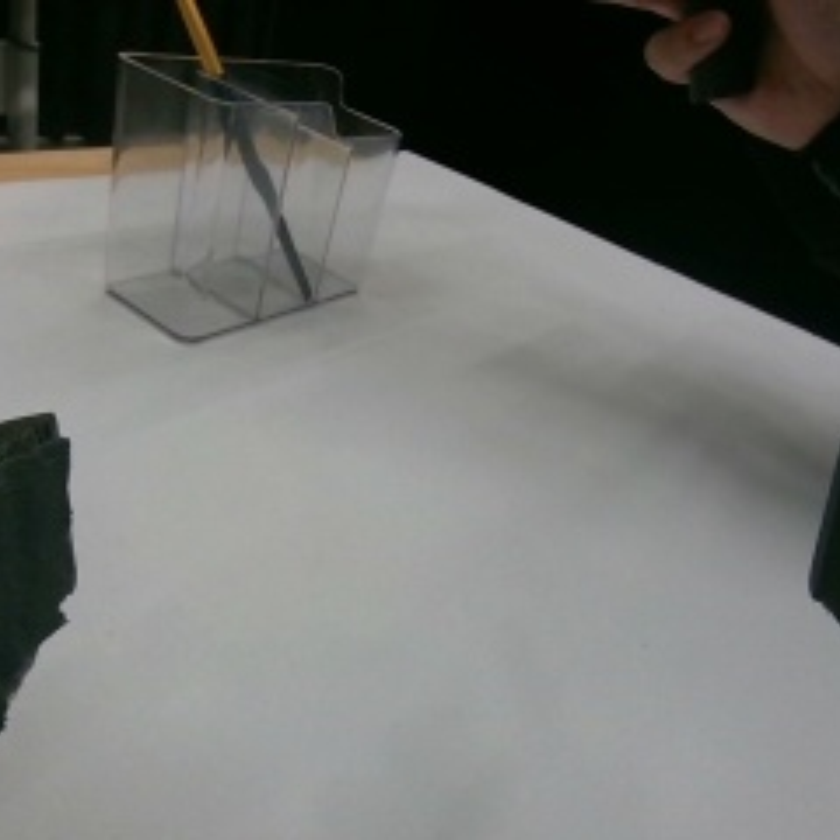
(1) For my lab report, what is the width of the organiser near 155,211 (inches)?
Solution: ~5.1 inches
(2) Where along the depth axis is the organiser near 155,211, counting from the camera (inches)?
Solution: ~12.2 inches
